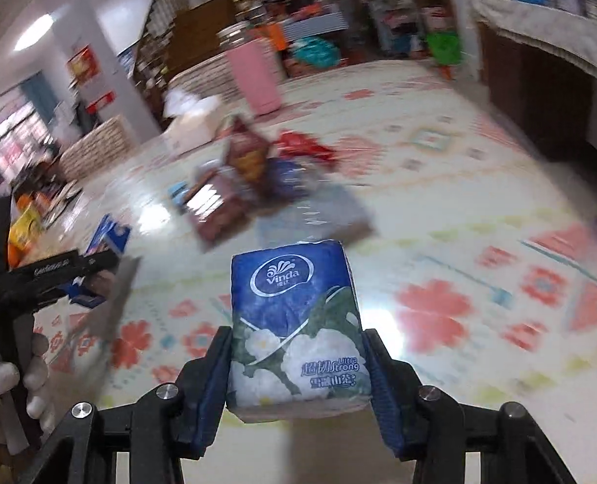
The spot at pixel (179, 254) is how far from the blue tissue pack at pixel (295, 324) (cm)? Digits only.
23
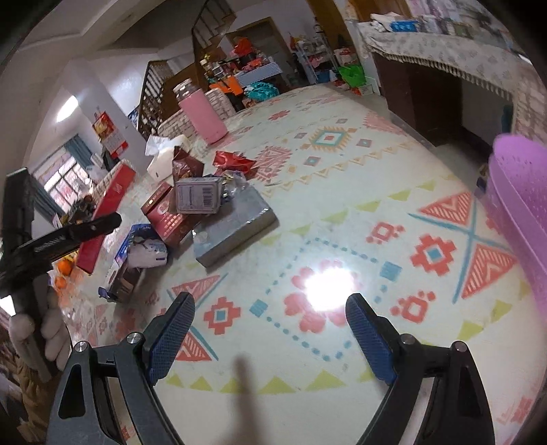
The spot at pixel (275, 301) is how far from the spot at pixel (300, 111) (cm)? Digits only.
39
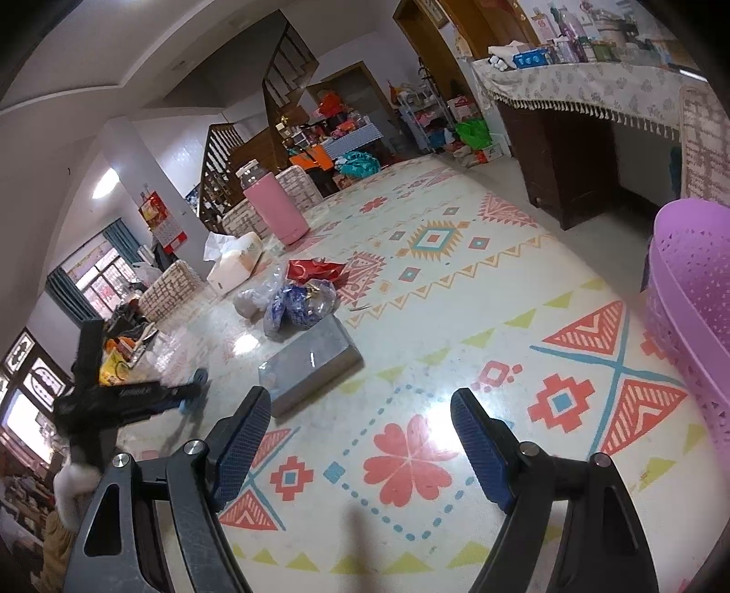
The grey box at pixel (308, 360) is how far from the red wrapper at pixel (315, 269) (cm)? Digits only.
15
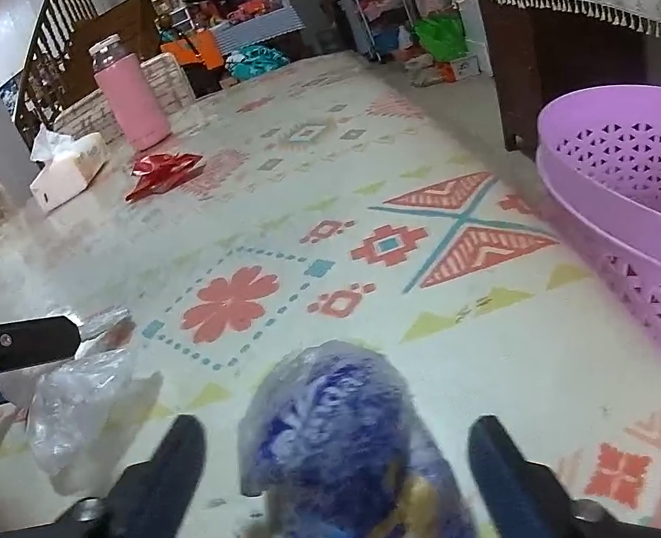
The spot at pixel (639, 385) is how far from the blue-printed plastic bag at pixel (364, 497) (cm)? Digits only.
10
